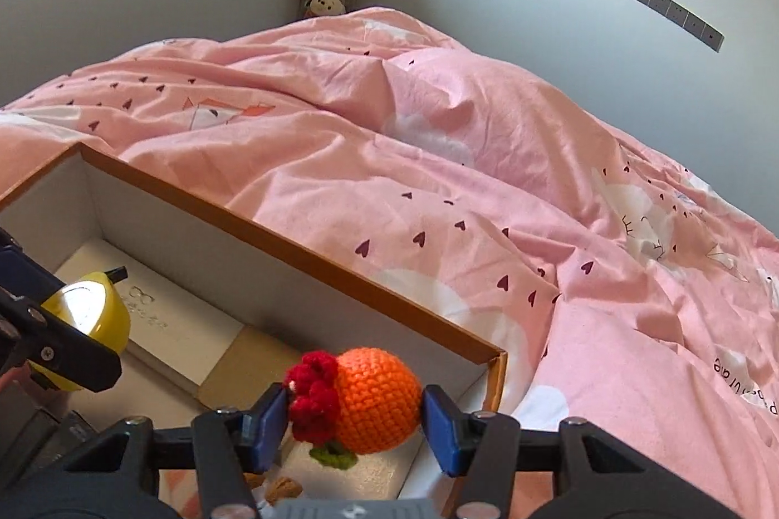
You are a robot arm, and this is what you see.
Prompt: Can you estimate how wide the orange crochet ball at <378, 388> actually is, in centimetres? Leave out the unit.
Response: 2.6

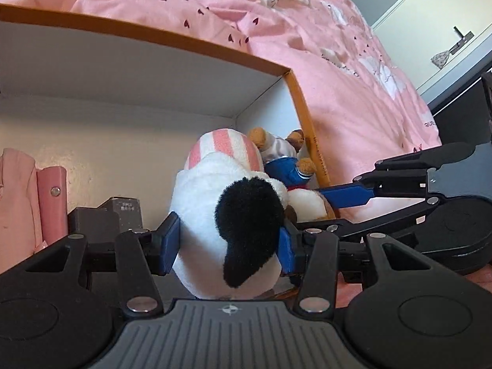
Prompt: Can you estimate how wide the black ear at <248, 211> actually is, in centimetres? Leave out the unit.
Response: 2.7

